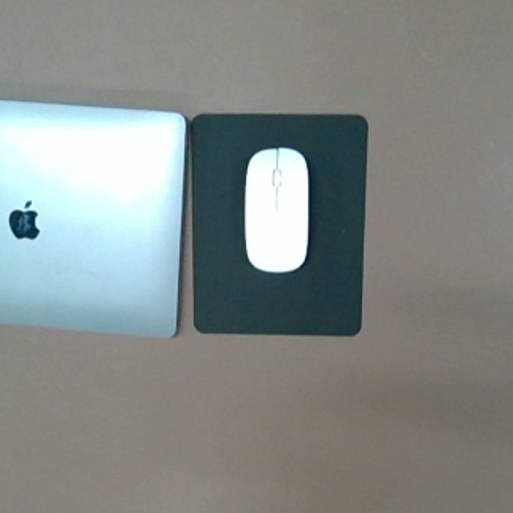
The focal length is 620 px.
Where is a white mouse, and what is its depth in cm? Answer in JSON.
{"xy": [277, 170], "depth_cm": 56.1}
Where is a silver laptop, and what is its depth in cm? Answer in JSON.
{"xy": [27, 213], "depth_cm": 58.0}
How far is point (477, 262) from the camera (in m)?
0.586
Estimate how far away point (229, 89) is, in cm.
56.1
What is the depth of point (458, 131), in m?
0.563
